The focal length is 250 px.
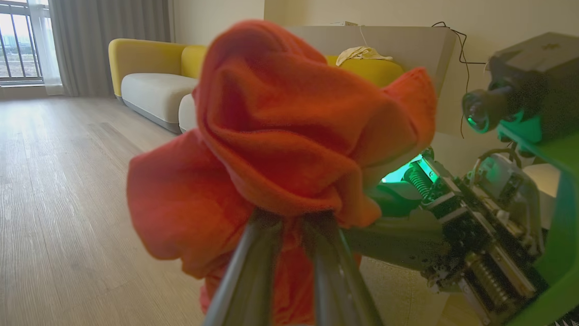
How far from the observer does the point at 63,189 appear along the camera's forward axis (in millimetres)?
1111

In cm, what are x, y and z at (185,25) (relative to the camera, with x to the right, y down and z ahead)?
(-125.1, -164.3, 296.9)

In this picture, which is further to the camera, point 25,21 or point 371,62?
point 25,21

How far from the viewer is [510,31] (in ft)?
4.022

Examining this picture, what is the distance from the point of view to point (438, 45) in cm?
126.5

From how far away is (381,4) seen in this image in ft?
5.445

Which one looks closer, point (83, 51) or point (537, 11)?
point (537, 11)

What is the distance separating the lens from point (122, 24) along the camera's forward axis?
284.5 centimetres

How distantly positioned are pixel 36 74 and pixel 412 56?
3586 millimetres

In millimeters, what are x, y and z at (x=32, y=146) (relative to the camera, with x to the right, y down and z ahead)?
(-1519, -95, 1478)

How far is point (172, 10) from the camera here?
3084 millimetres

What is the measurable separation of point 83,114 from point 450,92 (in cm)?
280.0

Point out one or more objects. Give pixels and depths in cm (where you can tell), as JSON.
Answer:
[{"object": "yellow-and-white sofa", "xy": [152, 77], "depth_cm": 206.8}, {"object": "fabric", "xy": [293, 219]}]

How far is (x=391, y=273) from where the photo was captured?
0.403 meters

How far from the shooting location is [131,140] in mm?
1680

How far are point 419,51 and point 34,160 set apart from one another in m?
2.150

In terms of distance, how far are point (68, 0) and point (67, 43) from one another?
0.423 m

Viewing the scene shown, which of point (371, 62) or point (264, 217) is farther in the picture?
point (371, 62)
